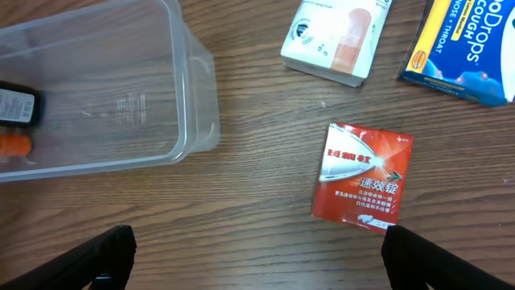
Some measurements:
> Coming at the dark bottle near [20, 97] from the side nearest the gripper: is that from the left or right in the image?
right
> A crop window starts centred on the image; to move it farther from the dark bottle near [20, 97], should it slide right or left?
right
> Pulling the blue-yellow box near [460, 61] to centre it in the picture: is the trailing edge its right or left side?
right
